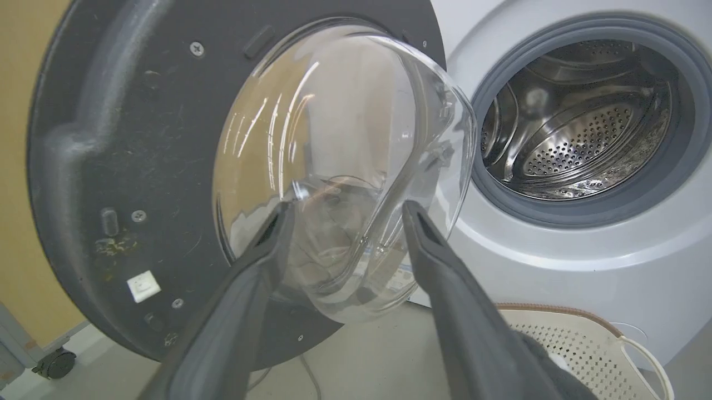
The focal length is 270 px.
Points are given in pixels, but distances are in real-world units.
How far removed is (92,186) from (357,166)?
17.4 cm

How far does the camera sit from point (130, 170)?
6.09 inches

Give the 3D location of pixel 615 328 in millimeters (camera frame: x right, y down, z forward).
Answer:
(485, 252, 480)

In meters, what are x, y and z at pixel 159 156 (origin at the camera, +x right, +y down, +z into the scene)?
(-0.120, -0.023, 0.164)

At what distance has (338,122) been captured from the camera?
226 millimetres

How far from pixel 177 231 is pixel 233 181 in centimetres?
5.0

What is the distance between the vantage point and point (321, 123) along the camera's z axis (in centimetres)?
22.1

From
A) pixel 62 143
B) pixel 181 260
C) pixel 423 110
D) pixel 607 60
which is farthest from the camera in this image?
pixel 607 60

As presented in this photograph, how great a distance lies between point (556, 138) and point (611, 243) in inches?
15.24

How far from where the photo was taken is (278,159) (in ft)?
0.695

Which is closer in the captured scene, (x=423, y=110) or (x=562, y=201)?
(x=423, y=110)

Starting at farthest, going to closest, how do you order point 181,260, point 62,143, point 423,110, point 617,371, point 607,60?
point 607,60 > point 617,371 > point 423,110 > point 181,260 > point 62,143

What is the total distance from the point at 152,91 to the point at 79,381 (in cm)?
80.0

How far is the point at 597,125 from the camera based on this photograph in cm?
67.7

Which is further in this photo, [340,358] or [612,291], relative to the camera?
[340,358]

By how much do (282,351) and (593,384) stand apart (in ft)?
1.997

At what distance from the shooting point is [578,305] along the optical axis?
52.1cm

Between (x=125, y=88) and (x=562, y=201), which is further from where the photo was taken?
(x=562, y=201)

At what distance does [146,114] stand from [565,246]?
0.635 meters

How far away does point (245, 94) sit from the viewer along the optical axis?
0.632 feet

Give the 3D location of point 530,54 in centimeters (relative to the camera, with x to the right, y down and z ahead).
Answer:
(26.3, -20.9, 39.7)

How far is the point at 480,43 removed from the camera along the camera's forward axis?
1.366ft

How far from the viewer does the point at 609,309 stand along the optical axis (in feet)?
1.641
